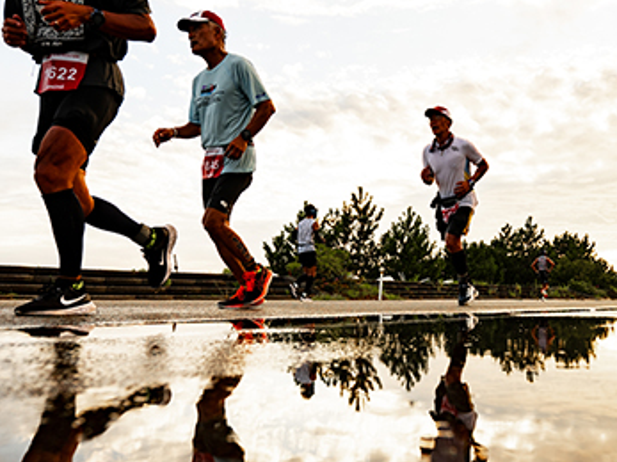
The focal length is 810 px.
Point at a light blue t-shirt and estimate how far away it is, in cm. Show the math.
Location: (226, 107)
Edges: (226, 171), (228, 55)
Size in pixels = √((228 - 226)² + (171 - 55)²) = 116 px
Physical size ≈ 57.5 cm
Distance = focal length × physical size / size in pixels = 810 × 57.5 / 116 = 401.5 cm
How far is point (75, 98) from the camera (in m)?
3.014
